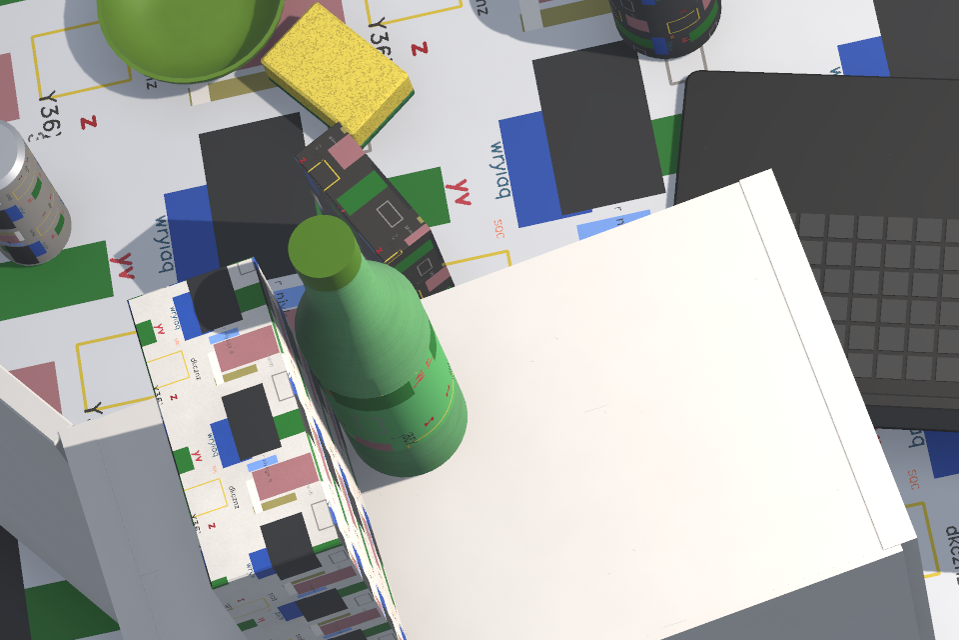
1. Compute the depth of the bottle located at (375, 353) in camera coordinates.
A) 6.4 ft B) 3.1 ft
A)
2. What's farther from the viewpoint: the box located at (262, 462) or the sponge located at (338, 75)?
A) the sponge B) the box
A)
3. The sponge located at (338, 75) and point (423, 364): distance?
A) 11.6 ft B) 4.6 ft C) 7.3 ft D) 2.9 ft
D)
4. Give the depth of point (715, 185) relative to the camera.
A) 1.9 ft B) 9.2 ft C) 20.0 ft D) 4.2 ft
B)
